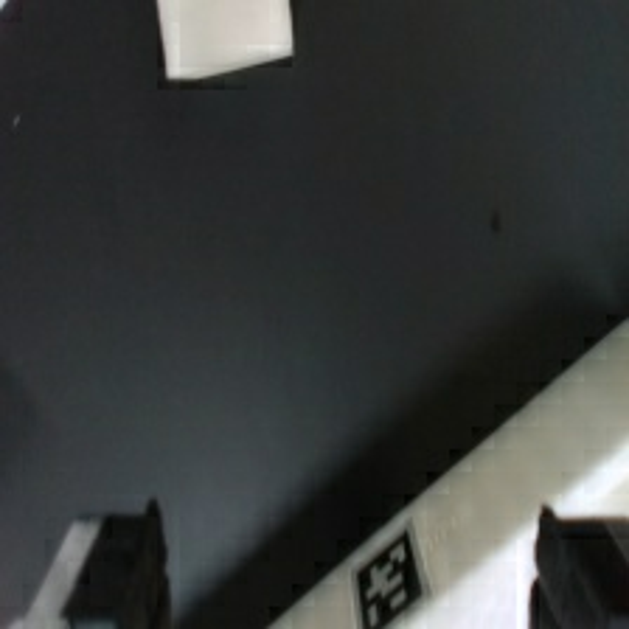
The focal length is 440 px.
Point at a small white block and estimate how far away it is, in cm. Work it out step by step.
Location: (226, 35)
Endpoints: (161, 42), (293, 42)
Apparent size = 293 - 161 = 132 px
Physical size ~ 3.2 cm
Depth = focal length * physical size / apparent size = 440 * 3.2 / 132 = 10.7 cm
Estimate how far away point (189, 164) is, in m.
0.140
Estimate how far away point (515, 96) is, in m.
0.141
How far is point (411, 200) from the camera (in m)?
0.145
